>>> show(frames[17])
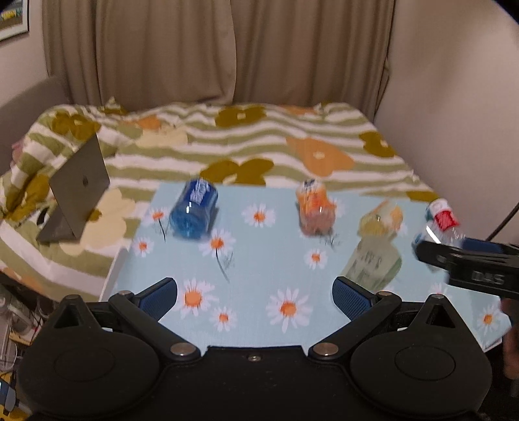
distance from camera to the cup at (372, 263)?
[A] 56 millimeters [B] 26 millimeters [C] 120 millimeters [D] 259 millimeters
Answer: [D]
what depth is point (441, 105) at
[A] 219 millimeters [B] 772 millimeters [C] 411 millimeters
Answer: [B]
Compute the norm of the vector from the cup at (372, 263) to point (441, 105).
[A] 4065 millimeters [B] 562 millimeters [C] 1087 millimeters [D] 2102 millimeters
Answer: [C]
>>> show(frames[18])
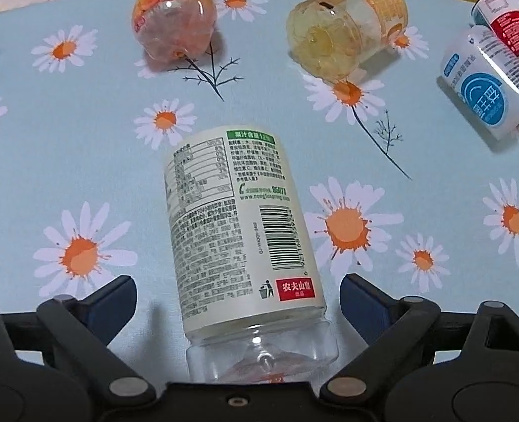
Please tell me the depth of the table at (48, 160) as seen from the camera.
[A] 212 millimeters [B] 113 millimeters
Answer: [A]
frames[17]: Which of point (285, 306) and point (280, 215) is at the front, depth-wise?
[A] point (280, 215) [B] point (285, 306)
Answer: [B]
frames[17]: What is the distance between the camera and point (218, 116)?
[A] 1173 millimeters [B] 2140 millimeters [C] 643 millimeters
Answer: [A]
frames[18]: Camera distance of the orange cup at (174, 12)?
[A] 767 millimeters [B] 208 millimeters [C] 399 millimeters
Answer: [B]
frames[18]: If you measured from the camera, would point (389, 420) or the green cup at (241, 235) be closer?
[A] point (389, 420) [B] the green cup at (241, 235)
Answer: [A]
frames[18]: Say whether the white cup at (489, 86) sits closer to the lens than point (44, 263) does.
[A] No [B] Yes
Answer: [A]
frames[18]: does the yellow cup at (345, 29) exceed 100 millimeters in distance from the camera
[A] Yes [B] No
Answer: [A]
